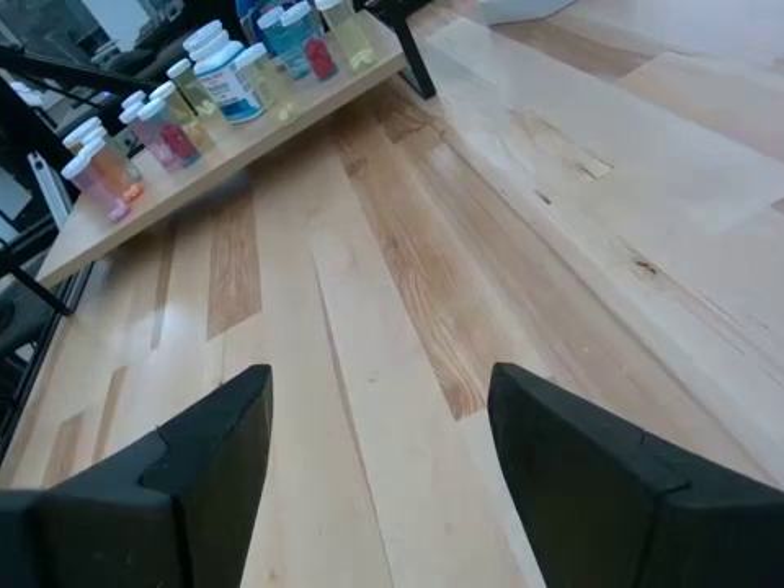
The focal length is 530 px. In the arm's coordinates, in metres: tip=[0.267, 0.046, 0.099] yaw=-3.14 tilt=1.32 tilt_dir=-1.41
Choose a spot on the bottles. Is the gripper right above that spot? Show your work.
Bottles: at (232, 74)
Going straight down, the gripper lands: below the picture
Gap right in the picture: about -0.110 m
Gap up in the picture: about 0.419 m
Picture right, in the arm's axes = (cos(yaw), sin(yaw)) = (cos(-3.14), sin(-3.14)) = (-1.000, -0.002)
Picture up, in the arm's axes = (-sin(yaw), cos(yaw)) = (0.002, -1.000)
Move = gap right * picture right + gap up * picture up = -0.110 * (-1.000, -0.002) + 0.419 * (0.002, -1.000) = (0.111, -0.419) m
Goal = tip + move = (0.267, 0.046) + (0.111, -0.419) = (0.378, -0.373) m
Length of the move = sqrt(0.111^2 + (-0.419)^2) = 0.433 m
Lined up (within 0.02 m)? 0.433 >= 0.02, so no
